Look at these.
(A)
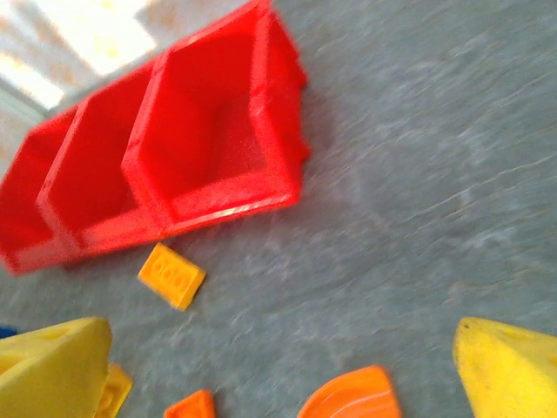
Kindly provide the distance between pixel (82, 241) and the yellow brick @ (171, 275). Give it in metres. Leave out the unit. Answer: 0.110
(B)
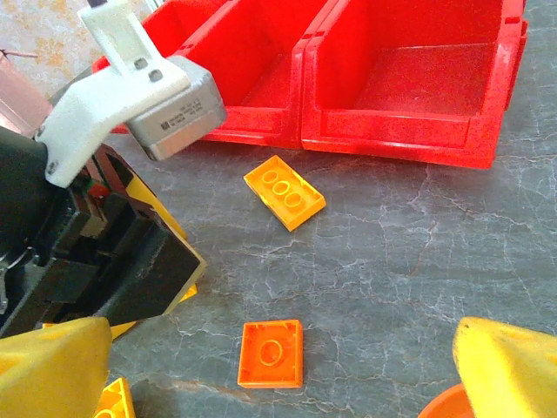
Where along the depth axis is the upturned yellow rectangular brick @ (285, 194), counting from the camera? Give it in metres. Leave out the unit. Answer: 0.244
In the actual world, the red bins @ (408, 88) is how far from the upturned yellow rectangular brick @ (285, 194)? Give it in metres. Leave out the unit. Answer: 0.148
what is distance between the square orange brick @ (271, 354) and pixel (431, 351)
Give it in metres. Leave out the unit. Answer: 0.080
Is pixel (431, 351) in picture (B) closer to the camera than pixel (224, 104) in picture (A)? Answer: Yes.
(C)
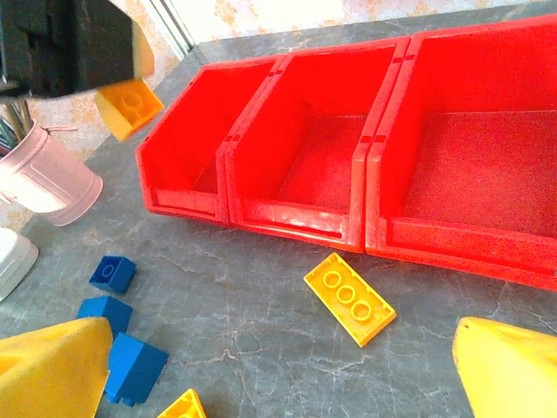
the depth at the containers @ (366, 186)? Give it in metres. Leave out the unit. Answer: 0.221
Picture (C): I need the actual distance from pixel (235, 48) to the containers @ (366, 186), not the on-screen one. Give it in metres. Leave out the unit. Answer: 0.490
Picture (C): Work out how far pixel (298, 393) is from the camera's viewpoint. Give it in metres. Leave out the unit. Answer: 0.224
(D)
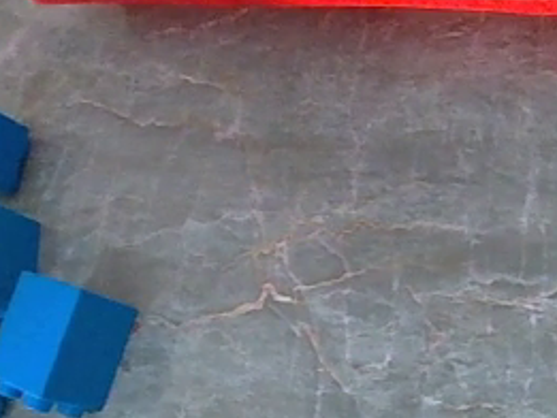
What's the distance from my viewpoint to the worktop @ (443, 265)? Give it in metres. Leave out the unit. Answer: 0.254
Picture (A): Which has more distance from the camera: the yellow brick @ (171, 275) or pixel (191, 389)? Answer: yellow brick @ (171, 275)
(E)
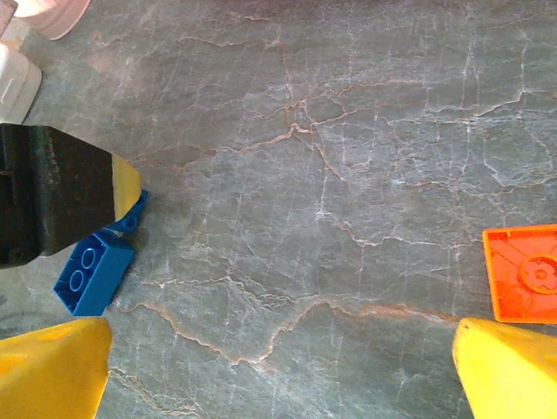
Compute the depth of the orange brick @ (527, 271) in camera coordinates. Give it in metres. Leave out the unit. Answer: 0.116
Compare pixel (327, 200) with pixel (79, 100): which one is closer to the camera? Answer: pixel (327, 200)
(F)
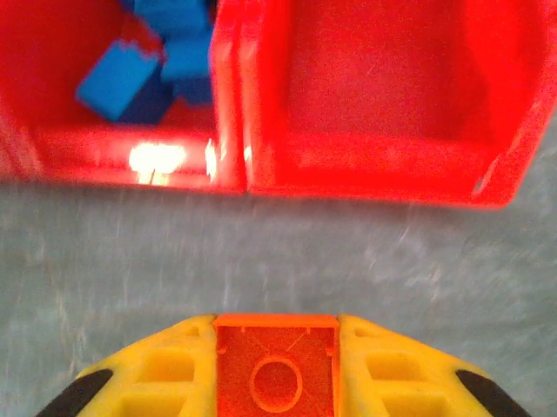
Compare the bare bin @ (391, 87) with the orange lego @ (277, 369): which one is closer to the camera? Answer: orange lego
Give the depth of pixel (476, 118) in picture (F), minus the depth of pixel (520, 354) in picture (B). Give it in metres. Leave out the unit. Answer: 0.096
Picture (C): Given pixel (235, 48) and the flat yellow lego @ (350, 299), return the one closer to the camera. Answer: flat yellow lego @ (350, 299)
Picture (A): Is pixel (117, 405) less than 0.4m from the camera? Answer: Yes.
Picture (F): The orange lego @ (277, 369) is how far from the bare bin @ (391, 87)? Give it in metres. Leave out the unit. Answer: 0.176
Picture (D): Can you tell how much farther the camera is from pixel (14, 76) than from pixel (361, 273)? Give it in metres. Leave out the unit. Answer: 0.130
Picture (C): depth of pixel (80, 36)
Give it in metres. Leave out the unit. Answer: 0.180
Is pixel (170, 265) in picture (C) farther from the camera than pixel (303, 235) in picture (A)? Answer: Yes.
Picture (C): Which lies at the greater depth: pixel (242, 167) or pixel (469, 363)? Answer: pixel (242, 167)
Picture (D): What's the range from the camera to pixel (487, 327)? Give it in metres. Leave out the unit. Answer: 0.241
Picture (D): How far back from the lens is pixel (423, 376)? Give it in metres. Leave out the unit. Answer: 0.246
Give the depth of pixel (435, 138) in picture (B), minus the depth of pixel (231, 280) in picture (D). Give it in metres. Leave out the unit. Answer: -0.091
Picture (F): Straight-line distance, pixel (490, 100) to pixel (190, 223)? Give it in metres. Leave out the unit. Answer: 0.164
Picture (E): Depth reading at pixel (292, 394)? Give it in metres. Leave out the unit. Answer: 0.152
